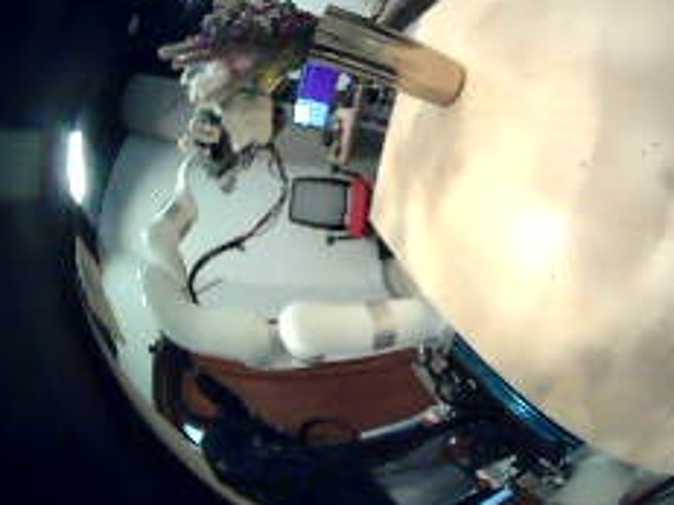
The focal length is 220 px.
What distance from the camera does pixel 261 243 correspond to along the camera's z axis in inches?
85.79

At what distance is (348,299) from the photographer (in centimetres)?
220.0

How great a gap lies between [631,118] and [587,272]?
6.48 inches

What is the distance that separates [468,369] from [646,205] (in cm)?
42.9

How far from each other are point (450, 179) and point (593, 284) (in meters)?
0.28

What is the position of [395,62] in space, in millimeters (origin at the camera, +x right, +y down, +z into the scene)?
(61, -291, 257)

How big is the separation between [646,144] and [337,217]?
204.2 cm

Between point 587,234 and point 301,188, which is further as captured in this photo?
point 301,188

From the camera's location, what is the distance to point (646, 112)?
0.02 meters

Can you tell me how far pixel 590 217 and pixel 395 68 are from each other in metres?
0.35

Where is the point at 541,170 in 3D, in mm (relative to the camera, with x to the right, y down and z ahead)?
(218, -78, 156)

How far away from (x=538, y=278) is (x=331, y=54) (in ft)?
1.41

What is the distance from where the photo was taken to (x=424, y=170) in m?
0.42

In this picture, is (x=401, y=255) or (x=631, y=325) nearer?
(x=631, y=325)

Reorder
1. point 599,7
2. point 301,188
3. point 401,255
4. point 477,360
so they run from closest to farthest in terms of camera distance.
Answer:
1. point 599,7
2. point 477,360
3. point 401,255
4. point 301,188

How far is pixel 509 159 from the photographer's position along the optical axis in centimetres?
19.9

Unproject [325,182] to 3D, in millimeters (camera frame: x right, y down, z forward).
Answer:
(-125, -595, 1983)

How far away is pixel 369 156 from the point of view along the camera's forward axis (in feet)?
7.83

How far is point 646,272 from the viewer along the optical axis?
63mm

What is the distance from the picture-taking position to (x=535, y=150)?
6.21 inches

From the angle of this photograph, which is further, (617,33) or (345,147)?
(345,147)

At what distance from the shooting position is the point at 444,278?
365mm

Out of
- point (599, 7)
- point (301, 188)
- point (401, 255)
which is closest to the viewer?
point (599, 7)
